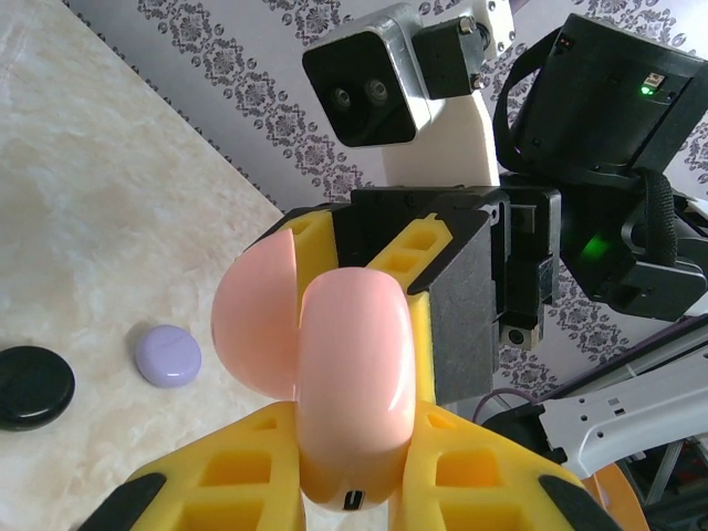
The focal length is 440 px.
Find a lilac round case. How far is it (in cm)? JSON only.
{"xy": [169, 356], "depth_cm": 32.0}
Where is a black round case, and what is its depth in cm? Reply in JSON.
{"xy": [34, 385], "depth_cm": 24.5}
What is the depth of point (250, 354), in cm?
10.2
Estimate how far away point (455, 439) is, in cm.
7.2
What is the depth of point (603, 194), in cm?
22.6
